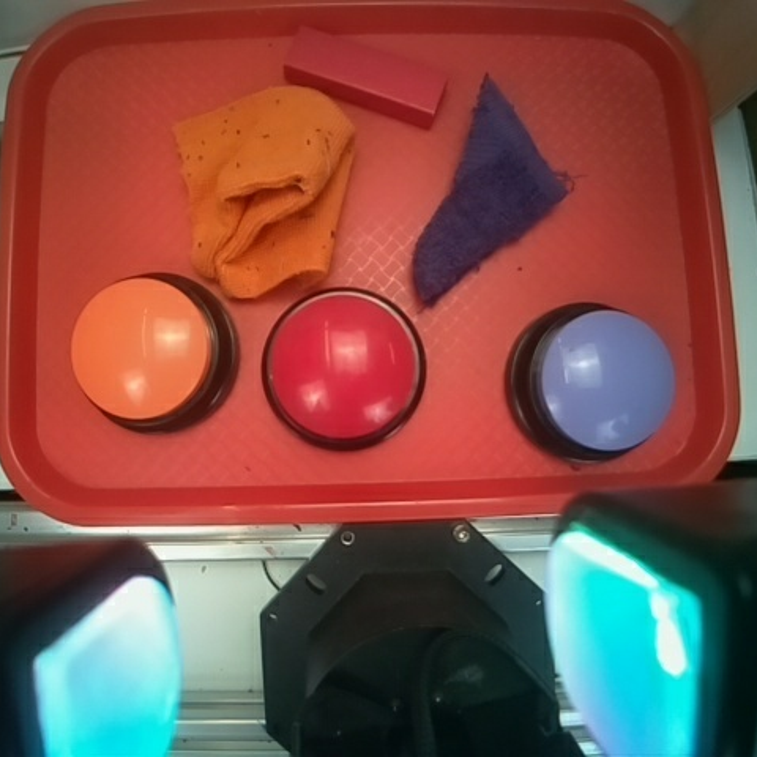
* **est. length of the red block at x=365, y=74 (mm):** 98
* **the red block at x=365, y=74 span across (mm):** 37
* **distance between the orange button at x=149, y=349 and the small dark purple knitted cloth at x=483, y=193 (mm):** 213
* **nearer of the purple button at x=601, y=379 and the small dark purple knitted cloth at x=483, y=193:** purple button
